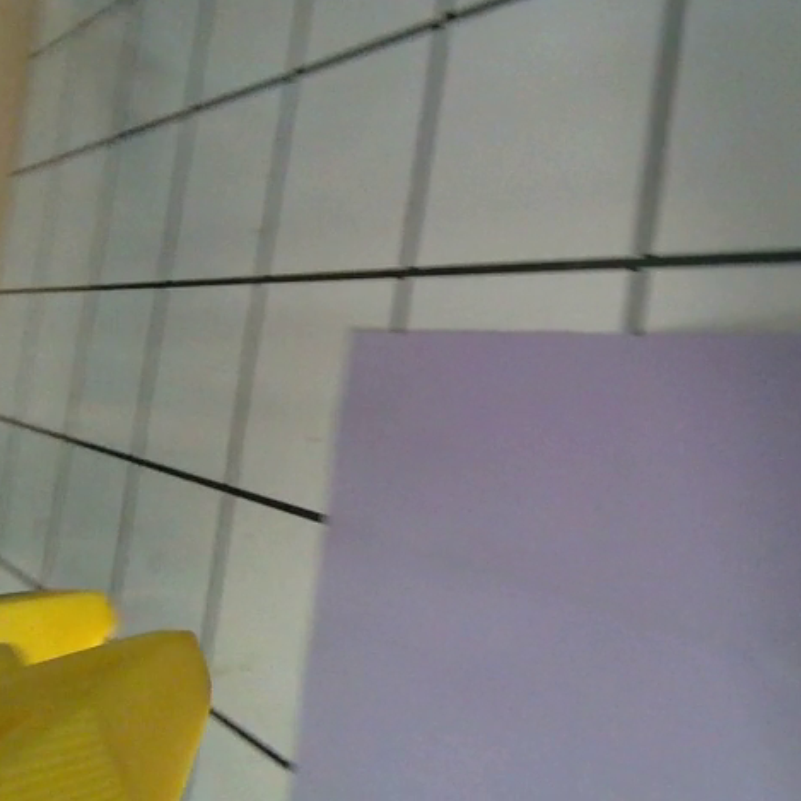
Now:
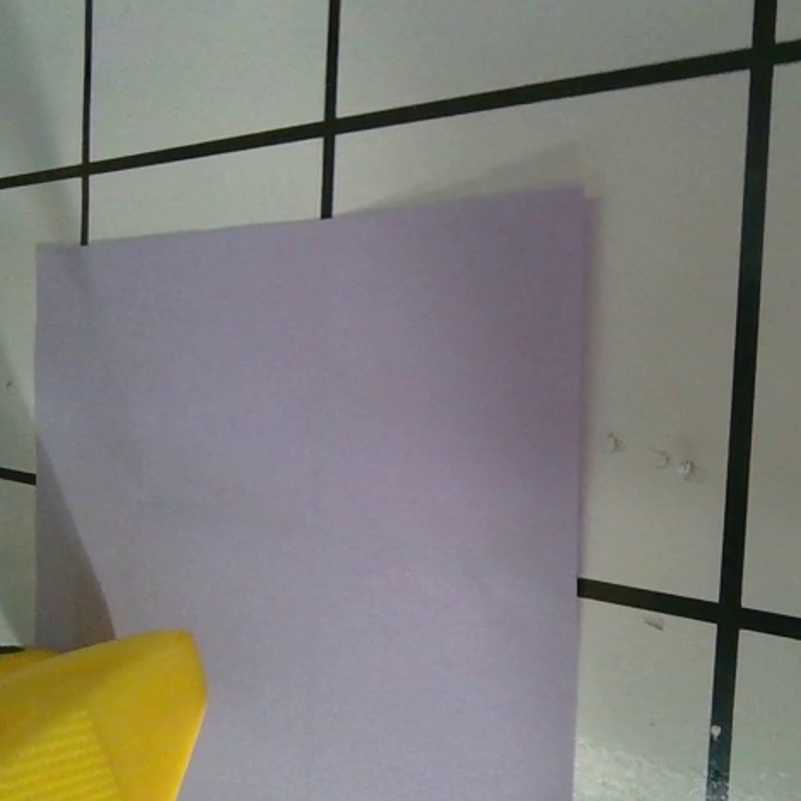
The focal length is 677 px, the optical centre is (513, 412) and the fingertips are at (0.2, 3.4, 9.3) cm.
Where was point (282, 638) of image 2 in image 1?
[549, 687]
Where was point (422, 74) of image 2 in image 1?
[732, 229]
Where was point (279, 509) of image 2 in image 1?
[558, 575]
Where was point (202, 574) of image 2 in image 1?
[476, 623]
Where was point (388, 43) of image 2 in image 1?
[702, 201]
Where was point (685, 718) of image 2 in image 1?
out of view
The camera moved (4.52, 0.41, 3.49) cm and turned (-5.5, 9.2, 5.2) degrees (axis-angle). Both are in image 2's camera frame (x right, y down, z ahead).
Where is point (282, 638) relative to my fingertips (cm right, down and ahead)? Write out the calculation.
Match in image 1: (549, 687)
Lens distortion: small
With the camera's turn undone = (549, 687) rotated by (5.5, -9.2, -5.2) degrees = (462, 615)
Disparity in x = 462 - 282 = 180 px
Pixels from centre = 462 - 513 = -51 px
Depth = (focal length * move right - pixels from centre * move ahead) / disparity = (677 * 4.52 - (-51) * 3.49) / 180 = (3060.04 - (-177.99)) / 180 = 3238.03 / 180 = 18.0 cm
Right of the camera = (x - centre x) * depth / focal length = (282 - 513) * 18.0 / 677 = -6.1 cm
Down from the camera = (y - centre y) * depth / focal length = (638 - 412) * 18.0 / 677 = 6.0 cm
From the fingertips = (right, down, depth) - fingertips = (-6.1, 6.0, 18.0) - (0.2, 3.4, 9.3) = (-6.3, 2.6, 8.7) cm
If I closed now, would that point be between the fingertips? no
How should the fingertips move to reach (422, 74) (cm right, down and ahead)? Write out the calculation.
Match in image 1: (732, 229)
Lens distortion: small
With the camera's turn undone = (732, 229) rotated by (5.5, -9.2, -5.2) degrees = (602, 151)
Disparity in x = 602 - 422 = 180 px
Pixels from centre = 602 - 513 = 89 px
Depth = (focal length * move right - pixels from centre * move ahead) / disparity = (677 * 4.52 - 89 * 3.49) / 180 = (3060.04 - 310.61) / 180 = 2749.43 / 180 = 15.3 cm
Right of the camera = (x - centre x) * depth / focal length = (422 - 513) * 15.3 / 677 = -2.1 cm
Down from the camera = (y - centre y) * depth / focal length = (74 - 412) * 15.3 / 677 = -7.6 cm
From the fingertips = (right, down, depth) - fingertips = (-2.1, -7.6, 15.3) - (0.2, 3.4, 9.3) = (-2.3, -11.0, 6.0) cm
If I closed now, would that point be between the fingertips? no
